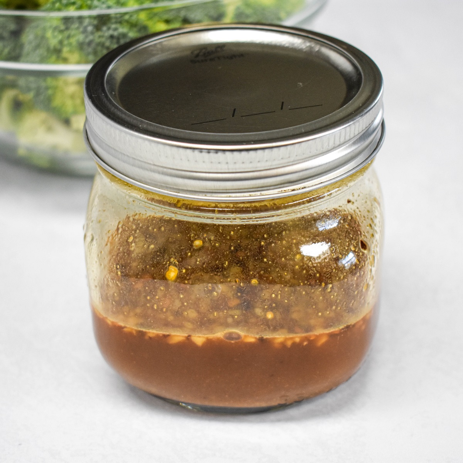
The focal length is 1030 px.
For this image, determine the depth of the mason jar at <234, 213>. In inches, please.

Relative to the camera, the mason jar at <234, 213> sits at a depth of 11.9 in.

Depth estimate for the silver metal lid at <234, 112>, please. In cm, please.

Seen from the camera, the silver metal lid at <234, 112> lies at a depth of 31.6 cm.

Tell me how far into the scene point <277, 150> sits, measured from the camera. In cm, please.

Point <277, 150> sits 29.4 cm from the camera.

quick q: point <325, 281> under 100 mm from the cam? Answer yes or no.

No.

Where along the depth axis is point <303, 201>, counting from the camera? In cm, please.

Point <303, 201> is at a depth of 30.8 cm.

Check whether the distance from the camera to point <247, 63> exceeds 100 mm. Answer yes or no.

Yes.

